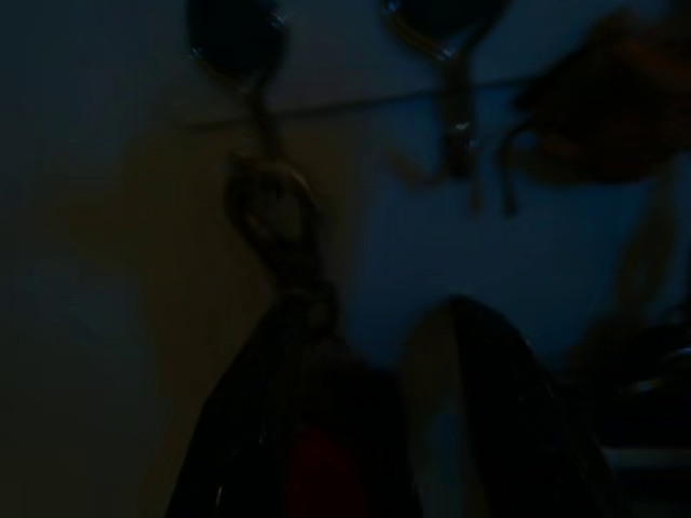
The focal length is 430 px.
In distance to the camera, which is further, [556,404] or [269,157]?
[269,157]

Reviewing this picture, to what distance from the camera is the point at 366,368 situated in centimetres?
11.2

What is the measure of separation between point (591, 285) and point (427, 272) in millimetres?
36

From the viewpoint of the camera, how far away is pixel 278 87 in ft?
0.29

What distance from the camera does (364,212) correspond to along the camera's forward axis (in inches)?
3.87

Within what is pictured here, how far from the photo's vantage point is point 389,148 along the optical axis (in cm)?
9.1

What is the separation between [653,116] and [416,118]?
41 millimetres

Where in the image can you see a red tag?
(319,463)

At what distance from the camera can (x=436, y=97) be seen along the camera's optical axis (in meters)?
0.08

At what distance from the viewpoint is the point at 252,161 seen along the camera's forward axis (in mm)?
96

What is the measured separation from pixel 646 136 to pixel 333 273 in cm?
6.8

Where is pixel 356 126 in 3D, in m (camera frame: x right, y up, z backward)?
(0.002, 0.028, -0.090)

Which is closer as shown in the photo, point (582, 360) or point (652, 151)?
point (652, 151)

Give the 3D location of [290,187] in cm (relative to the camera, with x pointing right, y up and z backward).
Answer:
(-1.2, 1.6, -9.8)

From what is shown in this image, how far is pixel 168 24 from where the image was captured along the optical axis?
87 millimetres

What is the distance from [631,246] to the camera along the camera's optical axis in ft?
0.29

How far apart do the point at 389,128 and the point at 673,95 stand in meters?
0.05
